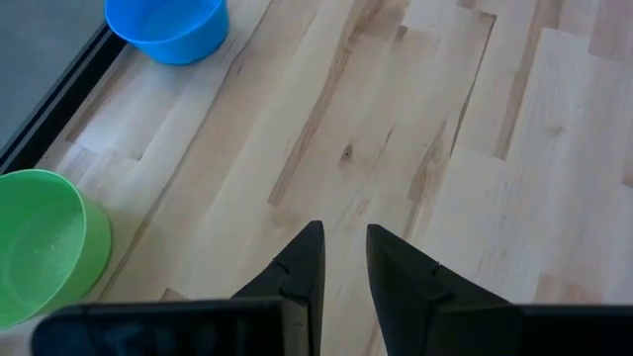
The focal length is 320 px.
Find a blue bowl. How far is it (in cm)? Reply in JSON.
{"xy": [165, 20], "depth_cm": 35.3}
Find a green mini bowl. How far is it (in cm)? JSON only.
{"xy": [55, 240], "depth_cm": 27.8}
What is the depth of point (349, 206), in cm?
26.8
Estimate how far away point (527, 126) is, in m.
0.278
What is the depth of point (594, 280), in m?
0.233
